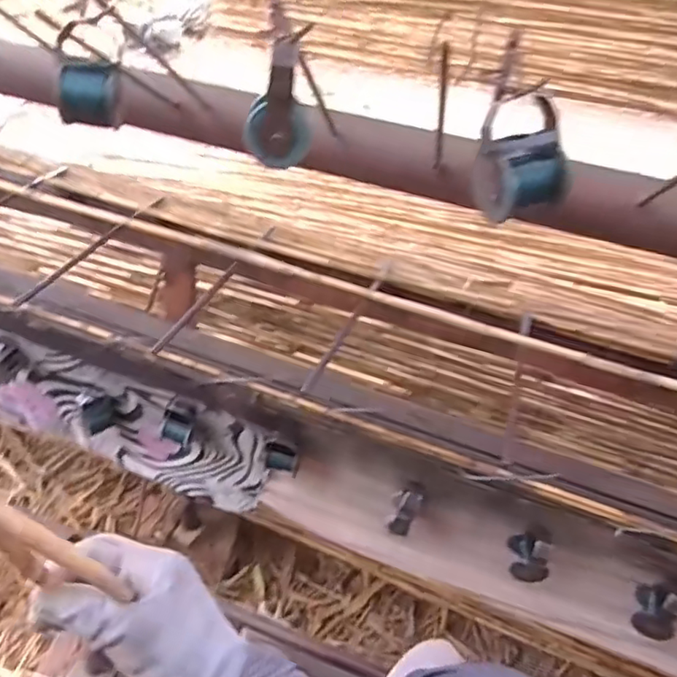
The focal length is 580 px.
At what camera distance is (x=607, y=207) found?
63.7 centimetres

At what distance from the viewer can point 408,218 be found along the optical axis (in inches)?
109.08

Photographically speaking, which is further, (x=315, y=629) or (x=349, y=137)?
(x=315, y=629)

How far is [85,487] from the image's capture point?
1483 mm

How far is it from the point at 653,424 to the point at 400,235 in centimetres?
193.2

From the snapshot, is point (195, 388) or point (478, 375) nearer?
point (195, 388)

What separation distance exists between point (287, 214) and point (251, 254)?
82.76 inches

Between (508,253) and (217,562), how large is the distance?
1.864 meters

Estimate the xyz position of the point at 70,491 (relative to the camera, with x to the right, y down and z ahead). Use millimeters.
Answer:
(-712, 406, 1468)

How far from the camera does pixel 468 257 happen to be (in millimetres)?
2450

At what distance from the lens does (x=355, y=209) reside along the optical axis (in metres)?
2.812

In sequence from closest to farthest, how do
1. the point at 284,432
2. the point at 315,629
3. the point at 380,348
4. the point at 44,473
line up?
the point at 284,432
the point at 380,348
the point at 315,629
the point at 44,473

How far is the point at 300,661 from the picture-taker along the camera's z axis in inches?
34.77

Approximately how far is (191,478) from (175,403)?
0.681 ft

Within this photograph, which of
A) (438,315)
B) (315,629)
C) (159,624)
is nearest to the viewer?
(159,624)

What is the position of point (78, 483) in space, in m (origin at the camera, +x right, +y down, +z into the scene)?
(-0.702, 0.391, 1.495)

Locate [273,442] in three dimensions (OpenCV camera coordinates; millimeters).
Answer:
(-91, 144, 796)

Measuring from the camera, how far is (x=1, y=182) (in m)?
0.885

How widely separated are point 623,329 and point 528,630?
80.4cm

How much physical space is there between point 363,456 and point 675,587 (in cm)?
41.8

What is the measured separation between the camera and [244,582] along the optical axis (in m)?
1.342

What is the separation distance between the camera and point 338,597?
4.504 ft

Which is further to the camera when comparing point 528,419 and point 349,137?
point 528,419
